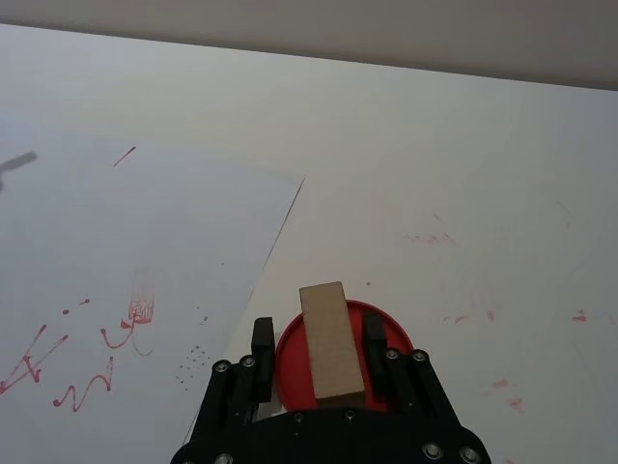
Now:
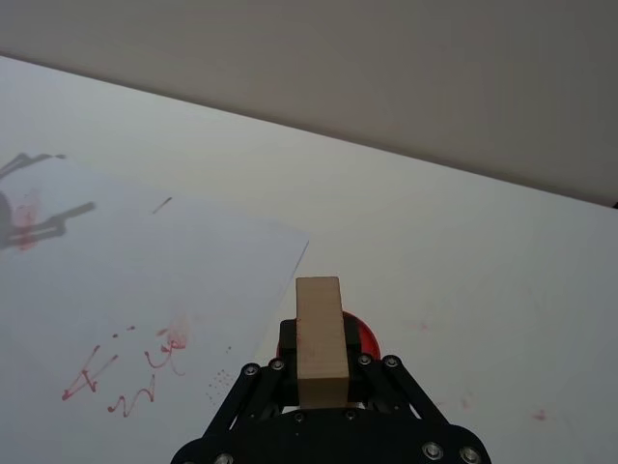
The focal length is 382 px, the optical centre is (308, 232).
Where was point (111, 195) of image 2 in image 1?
[60, 149]
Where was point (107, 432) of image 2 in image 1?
[53, 432]
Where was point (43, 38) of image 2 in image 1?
out of view
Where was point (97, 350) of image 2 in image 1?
[41, 331]
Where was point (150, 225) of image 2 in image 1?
[107, 180]
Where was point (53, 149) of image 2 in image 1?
out of view
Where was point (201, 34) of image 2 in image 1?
out of view
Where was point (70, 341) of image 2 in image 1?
[7, 322]
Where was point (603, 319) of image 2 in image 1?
out of view
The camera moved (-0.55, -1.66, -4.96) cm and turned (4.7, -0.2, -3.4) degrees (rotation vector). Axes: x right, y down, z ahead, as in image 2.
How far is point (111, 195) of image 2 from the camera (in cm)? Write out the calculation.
Match in image 1: (60, 149)
Lens distortion: small
With the camera's turn undone = (60, 149) rotated by (-4.7, 0.2, 3.4) degrees = (70, 167)
Disparity in x = 70 − 111 = -41 px
Pixels from centre = 70 − 308 = -238 px
Depth = (focal length × move right − pixels from centre × move ahead) ÷ disparity = (382 × (-0.55) − (-238) × (-4.96)) ÷ (-41) = (-210.1 − 1180.48) ÷ (-41) = -1390.58 ÷ (-41) = 33.9 cm
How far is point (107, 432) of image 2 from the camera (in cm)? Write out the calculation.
Match in image 1: (53, 432)
Lens distortion: small
With the camera's turn undone = (53, 432) rotated by (-4.7, 0.2, 3.4) degrees = (30, 457)
Disparity in x = 30 − 107 = -77 px
Pixels from centre = 30 − 308 = -278 px
Depth = (focal length × move right − pixels from centre × move ahead) ÷ disparity = (382 × (-0.55) − (-278) × (-4.96)) ÷ (-77) = (-210.1 − 1378.88) ÷ (-77) = -1588.98 ÷ (-77) = 20.6 cm
